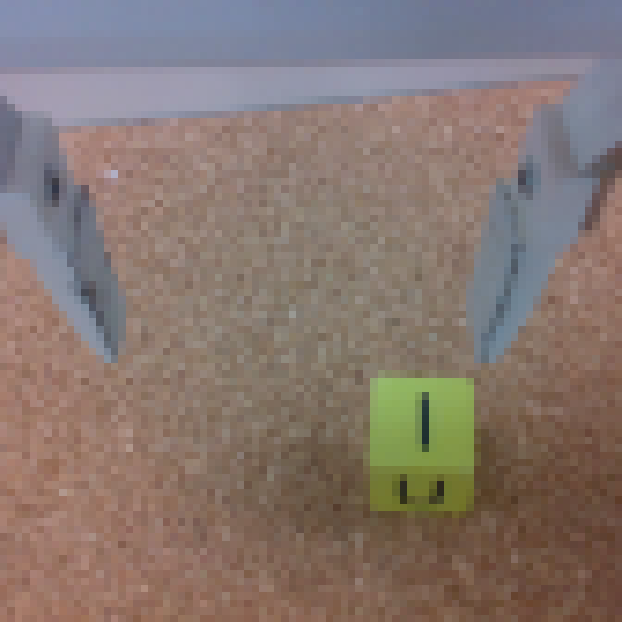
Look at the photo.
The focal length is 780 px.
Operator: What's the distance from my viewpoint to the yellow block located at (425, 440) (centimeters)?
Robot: 24.8 centimeters
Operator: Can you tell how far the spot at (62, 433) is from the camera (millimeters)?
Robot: 298 millimeters
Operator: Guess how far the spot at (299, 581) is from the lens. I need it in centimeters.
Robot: 25.8 centimeters
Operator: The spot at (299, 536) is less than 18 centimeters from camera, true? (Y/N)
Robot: N
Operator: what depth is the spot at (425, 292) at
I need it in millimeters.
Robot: 328 millimeters
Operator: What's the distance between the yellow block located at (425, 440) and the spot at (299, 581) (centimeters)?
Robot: 6.4 centimeters
